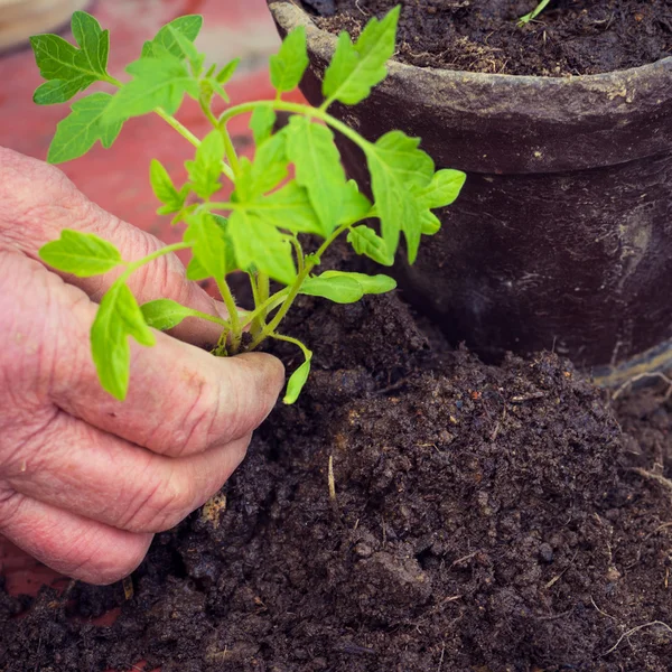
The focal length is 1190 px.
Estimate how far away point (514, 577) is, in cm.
40.7
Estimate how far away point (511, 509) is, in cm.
42.1
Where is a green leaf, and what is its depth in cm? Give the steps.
Position in the image: (399, 187)
Edge pixels: (395, 131), (411, 262)
Size in the image = √((411 - 395)² + (262 - 131)²) = 132 px
True size ≈ 3.6 cm
Distance = focal length · true size / size in the image = 1190 · 3.6 / 132 = 32.5 cm
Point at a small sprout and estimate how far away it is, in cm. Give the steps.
Position in the image: (255, 182)
Edge pixels: (49, 150), (448, 204)
Size in the image = √((448 - 49)² + (204 - 150)²) = 403 px
True size ≈ 11.0 cm
Distance = focal length · true size / size in the image = 1190 · 11.0 / 403 = 32.5 cm
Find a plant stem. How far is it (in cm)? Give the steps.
Position in the image: (296, 111)
Edge pixels: (229, 108), (370, 142)
Size in the image = √((370 - 229)² + (142 - 108)²) = 145 px
True size ≈ 3.8 cm
Distance = focal length · true size / size in the image = 1190 · 3.8 / 145 = 31.2 cm
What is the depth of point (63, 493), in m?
0.377
